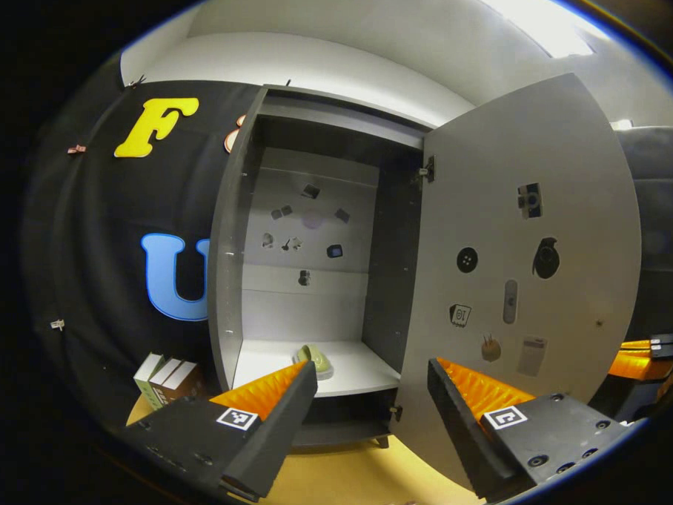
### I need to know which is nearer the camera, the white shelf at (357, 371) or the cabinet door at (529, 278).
The cabinet door

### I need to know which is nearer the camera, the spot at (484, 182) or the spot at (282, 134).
The spot at (484, 182)

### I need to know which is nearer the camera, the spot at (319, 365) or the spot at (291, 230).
The spot at (319, 365)

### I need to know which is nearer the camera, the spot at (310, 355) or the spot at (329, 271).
The spot at (310, 355)

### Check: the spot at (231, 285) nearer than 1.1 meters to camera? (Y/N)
Y

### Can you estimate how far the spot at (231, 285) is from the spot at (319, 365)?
Approximately 0.261 meters

